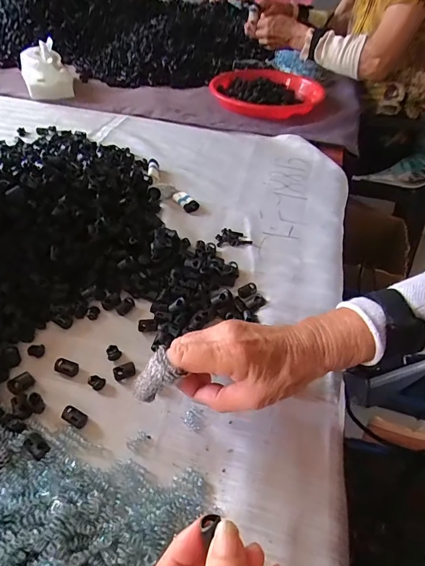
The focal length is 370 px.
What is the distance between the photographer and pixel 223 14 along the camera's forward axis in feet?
3.38

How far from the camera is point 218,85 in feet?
2.45

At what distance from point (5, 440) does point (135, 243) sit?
0.23 meters

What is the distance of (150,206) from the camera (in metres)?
0.50

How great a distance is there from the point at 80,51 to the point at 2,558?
3.444 feet

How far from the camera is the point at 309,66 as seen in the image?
0.74 meters

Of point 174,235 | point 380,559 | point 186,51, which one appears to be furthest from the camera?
point 186,51

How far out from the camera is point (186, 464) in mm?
288

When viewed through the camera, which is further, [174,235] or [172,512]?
[174,235]

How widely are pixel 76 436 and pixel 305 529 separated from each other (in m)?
0.18

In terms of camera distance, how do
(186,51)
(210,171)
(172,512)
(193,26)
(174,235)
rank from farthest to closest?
(193,26) > (186,51) > (210,171) > (174,235) > (172,512)

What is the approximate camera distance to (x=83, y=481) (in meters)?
0.27

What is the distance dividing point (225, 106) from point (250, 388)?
23.42 inches

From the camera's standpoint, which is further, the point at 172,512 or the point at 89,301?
the point at 89,301

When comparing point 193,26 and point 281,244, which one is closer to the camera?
point 281,244

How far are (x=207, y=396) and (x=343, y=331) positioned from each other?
0.387 feet

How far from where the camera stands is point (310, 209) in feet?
1.67

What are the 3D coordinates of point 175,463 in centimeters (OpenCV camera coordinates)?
(-2.9, 14.3, 28.8)

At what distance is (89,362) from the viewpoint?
1.140ft

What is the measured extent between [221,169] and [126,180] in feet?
0.54

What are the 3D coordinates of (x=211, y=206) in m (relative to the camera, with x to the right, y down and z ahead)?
(-0.001, -0.110, 0.522)

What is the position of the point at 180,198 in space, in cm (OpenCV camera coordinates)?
(-4.6, -12.0, 52.2)

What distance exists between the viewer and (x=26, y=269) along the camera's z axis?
1.236ft
